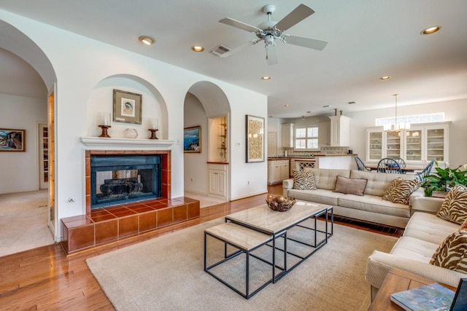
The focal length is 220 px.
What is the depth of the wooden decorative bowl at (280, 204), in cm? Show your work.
Edges: (265, 199), (294, 204)
Real size ~ 34.7 cm
Apparent size = sqrt((294 - 265)**2 + (204 - 199)**2) = 29 px
Distance = focal length * real size / apparent size = 220 * 34.7 / 29 = 263.2 cm
